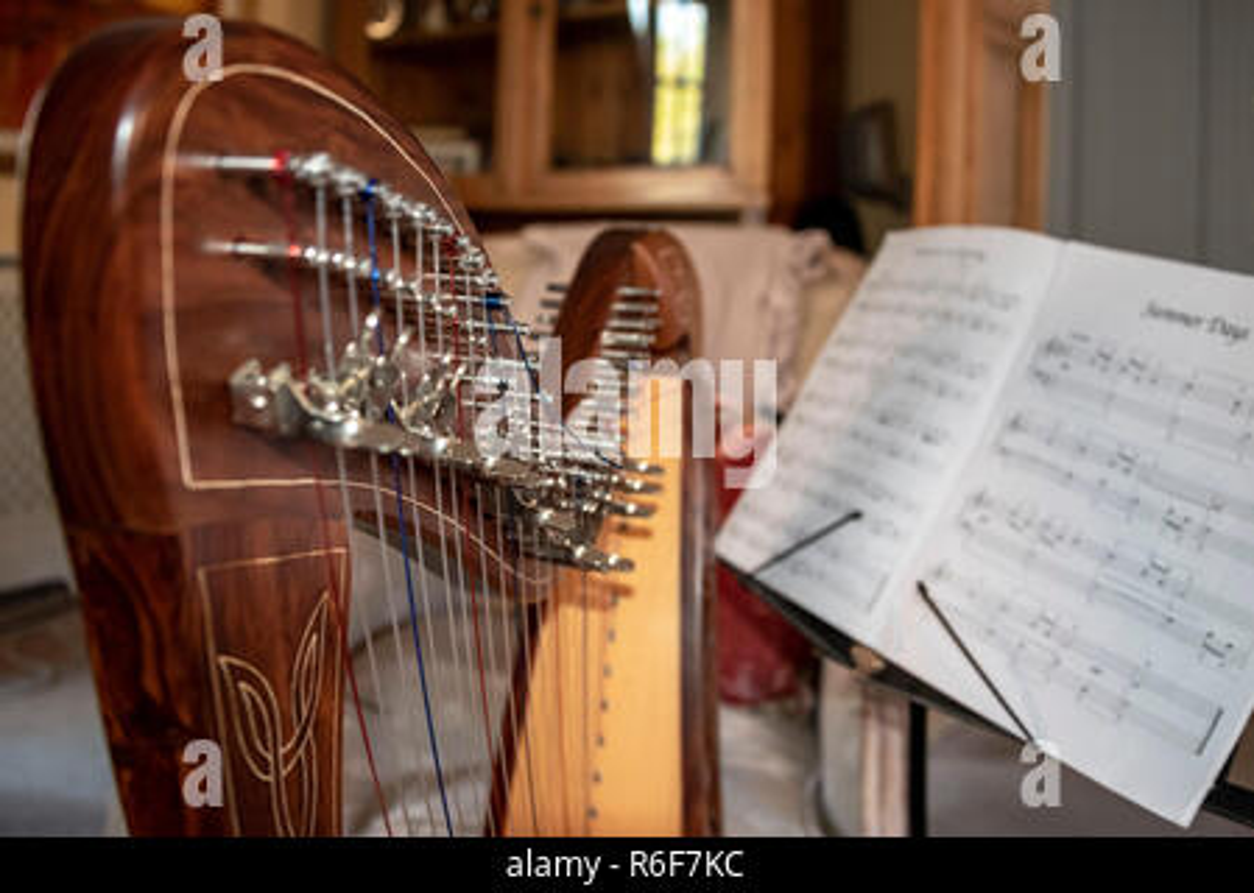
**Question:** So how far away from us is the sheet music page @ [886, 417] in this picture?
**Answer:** ~1103 millimetres

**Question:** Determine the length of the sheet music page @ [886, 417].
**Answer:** ~270 millimetres

